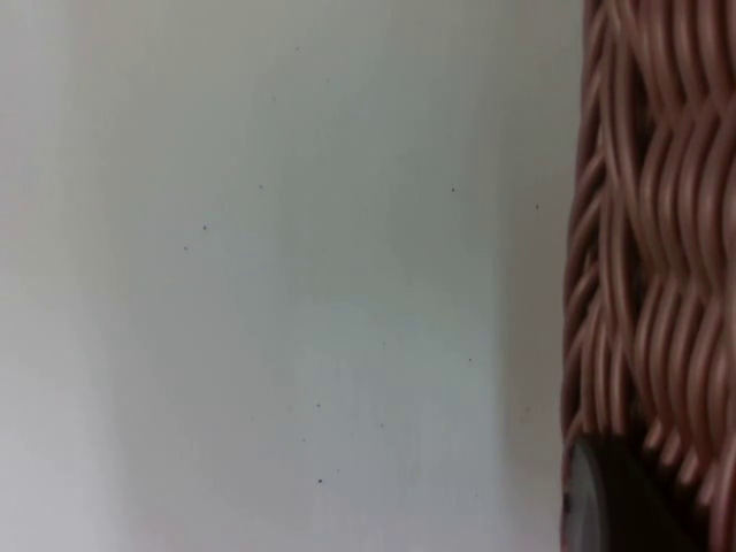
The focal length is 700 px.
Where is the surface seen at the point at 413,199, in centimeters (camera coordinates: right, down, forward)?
(1.4, -3.1, 24.2)

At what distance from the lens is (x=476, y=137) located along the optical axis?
248 mm

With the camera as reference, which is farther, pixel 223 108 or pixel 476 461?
pixel 476 461

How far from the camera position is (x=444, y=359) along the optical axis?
0.253 metres

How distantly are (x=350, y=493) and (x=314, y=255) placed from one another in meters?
0.083

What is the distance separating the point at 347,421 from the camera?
0.241 metres

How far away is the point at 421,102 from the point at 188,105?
0.253 ft

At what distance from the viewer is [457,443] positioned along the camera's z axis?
258 millimetres

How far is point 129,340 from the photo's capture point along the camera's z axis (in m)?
0.212

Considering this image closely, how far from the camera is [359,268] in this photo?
9.33 inches

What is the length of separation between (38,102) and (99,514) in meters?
0.121

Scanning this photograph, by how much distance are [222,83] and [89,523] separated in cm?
13.8

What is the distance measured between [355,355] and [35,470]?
10.2 cm

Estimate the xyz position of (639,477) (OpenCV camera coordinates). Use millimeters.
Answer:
(46, 33, 123)

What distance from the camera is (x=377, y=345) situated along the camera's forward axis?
24.2 cm

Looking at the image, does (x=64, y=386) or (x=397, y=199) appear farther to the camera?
(x=397, y=199)

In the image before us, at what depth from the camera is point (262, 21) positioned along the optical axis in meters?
0.217

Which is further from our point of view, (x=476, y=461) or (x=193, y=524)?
(x=476, y=461)

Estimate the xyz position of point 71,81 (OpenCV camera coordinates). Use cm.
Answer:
(-8.4, -5.8, 20.0)

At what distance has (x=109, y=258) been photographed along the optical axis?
0.682 ft

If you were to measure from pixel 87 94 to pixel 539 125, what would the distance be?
0.496 feet
